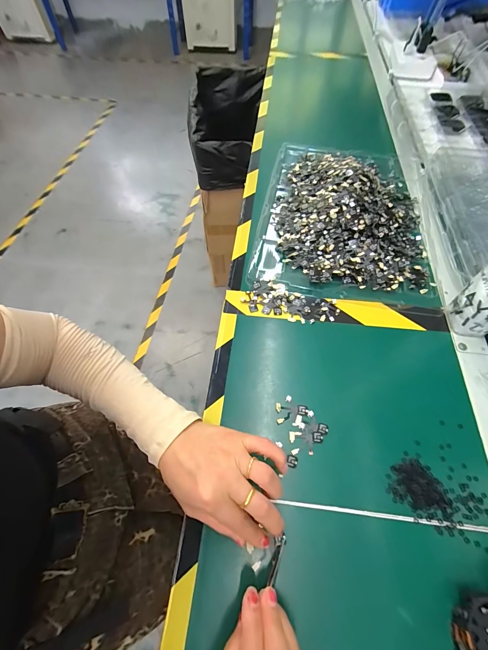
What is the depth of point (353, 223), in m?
0.453
